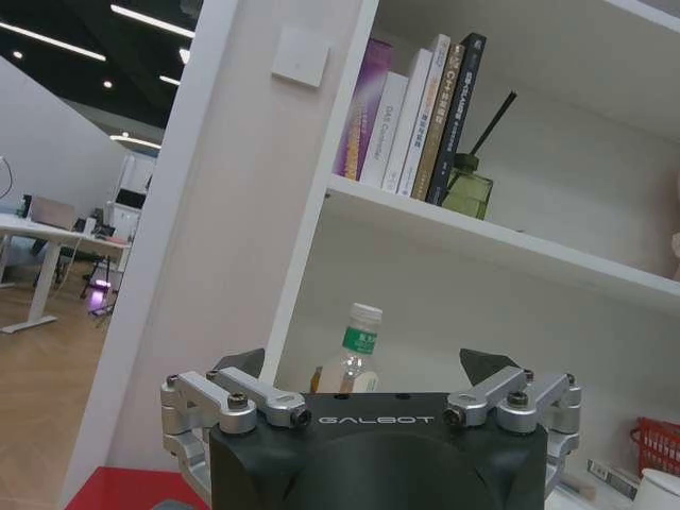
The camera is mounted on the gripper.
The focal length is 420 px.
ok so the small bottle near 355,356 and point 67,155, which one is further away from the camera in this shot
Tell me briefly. Farther: point 67,155
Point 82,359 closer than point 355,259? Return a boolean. false
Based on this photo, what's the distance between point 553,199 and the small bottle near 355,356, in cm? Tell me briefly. The distance is about 53.7cm.
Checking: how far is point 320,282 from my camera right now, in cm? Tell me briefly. Around 73.2cm.
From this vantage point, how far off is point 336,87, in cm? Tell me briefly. Close to 73.9cm.
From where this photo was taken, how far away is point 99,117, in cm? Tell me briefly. Looks like 538.2cm.
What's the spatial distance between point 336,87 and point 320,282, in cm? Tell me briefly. It comes to 34.4cm.
